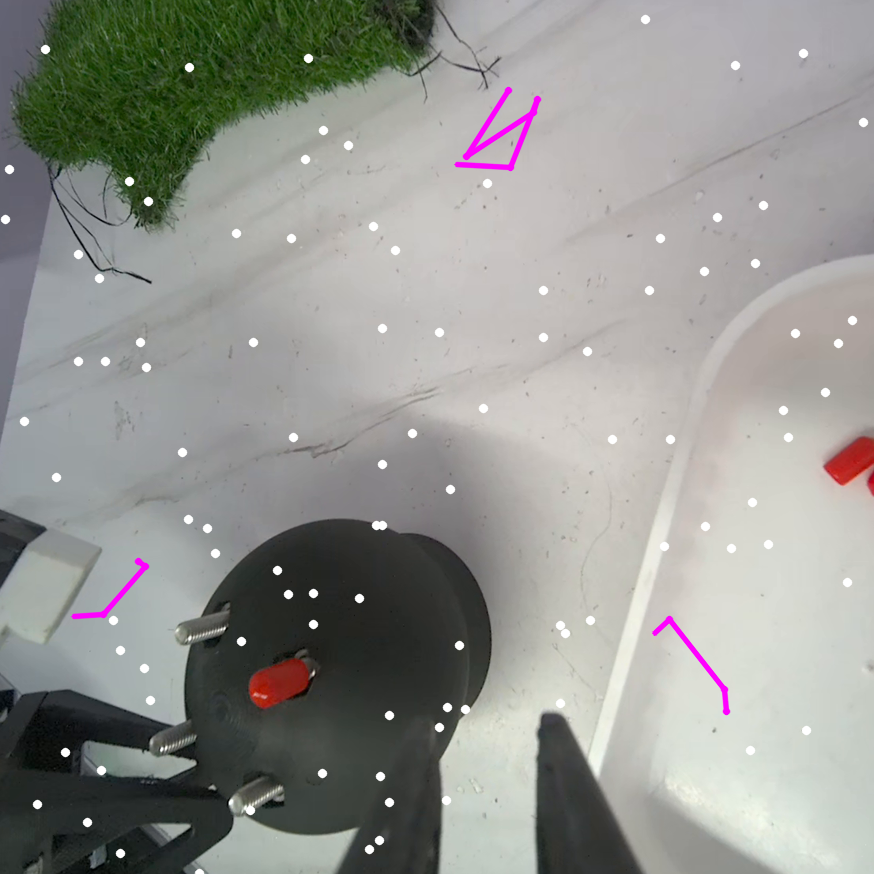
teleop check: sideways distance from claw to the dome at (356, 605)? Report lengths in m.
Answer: left: 0.049
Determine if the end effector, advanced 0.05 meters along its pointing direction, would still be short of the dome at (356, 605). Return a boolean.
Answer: True
